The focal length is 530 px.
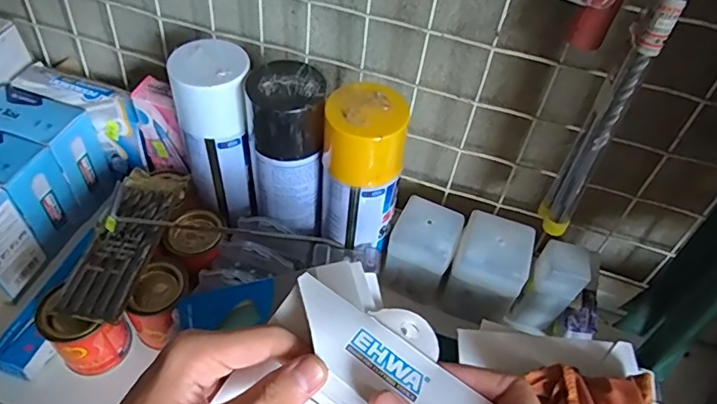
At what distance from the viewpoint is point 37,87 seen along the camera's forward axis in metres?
0.522

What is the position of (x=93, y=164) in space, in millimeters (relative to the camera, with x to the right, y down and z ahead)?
(-267, -38, 533)

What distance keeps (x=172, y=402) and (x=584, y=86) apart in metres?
0.378

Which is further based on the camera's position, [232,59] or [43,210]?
[43,210]

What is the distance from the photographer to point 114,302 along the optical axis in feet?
1.369

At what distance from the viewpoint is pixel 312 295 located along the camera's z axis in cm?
27.9

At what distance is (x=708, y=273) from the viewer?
0.350 m

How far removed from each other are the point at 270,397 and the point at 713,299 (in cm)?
29.1

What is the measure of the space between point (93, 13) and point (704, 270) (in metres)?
0.591

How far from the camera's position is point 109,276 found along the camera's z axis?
0.433m

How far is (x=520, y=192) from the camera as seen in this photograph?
0.512m

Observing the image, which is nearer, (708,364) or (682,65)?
(682,65)

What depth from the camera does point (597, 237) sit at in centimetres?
53.0

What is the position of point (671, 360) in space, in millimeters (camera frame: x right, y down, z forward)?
(237, 120, 400)

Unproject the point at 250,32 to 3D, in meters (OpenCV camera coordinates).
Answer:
(-0.102, -0.160, 0.497)

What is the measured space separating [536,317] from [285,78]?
12.42 inches

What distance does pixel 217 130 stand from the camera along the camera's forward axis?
0.430 meters

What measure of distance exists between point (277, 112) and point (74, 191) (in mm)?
261

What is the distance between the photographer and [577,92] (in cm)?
43.3

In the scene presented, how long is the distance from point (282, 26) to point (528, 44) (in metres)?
0.215

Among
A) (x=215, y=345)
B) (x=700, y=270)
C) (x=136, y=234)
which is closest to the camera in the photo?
(x=215, y=345)

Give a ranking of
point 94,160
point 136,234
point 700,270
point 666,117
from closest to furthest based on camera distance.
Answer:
point 700,270, point 666,117, point 136,234, point 94,160
